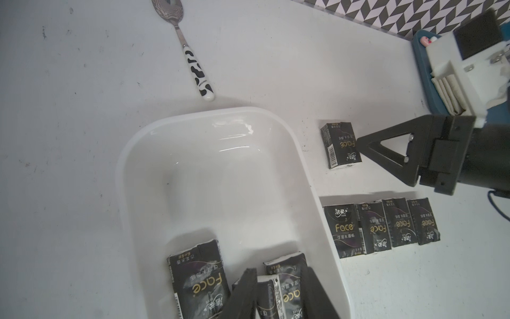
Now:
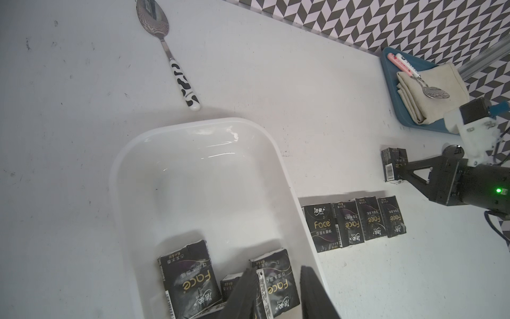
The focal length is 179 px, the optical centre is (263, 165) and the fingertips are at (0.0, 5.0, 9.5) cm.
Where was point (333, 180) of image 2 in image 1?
[356, 179]
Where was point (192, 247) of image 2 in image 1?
[203, 247]
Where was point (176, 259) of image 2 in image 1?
[186, 259]
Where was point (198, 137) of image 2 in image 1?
[211, 129]
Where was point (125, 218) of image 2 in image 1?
[131, 216]
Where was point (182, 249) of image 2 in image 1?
[192, 249]
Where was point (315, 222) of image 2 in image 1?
[337, 225]
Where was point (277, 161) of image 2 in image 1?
[296, 155]
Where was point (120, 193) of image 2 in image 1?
[126, 189]
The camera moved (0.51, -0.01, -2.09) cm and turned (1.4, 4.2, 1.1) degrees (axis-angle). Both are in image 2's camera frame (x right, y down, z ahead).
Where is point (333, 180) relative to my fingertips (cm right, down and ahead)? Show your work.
In image 1: (356, 179)
Lens distortion: small
Corrected for the turn = (356, 179) rotated by (-1.4, -4.2, -1.1) degrees = (340, 181)
Parallax in x = 340 - 333 = 7 px, too small to triangulate
Depth by eye ≈ 32.1 cm
Right of the camera = (x - centre x) × depth / focal length = (333 - 263) × 32.1 / 179 = 12.6 cm
Down from the camera = (y - centre y) × depth / focal length = (180 - 165) × 32.1 / 179 = 2.7 cm
Offset = (right, down, depth) - fingertips = (12.6, 2.7, 32.1) - (0.0, 5.0, 9.5) = (12.6, -2.3, 22.6) cm
If I closed now, would that point be between the fingertips? no
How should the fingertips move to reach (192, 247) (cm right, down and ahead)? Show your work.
In image 1: (203, 247)
Lens distortion: small
Corrected for the turn = (203, 247) rotated by (-1.4, -4.2, -1.1) degrees = (189, 256)
Parallax in y = 256 - 247 = 9 px, too small to triangulate
Depth by eye ≈ 20.5 cm
Right of the camera ≈ -8.2 cm
Down from the camera ≈ 8.8 cm
Offset = (right, down, depth) - fingertips = (-8.2, 8.8, 20.5) - (0.0, 5.0, 9.5) = (-8.2, 3.8, 11.0) cm
If I closed now, would that point be between the fingertips? no
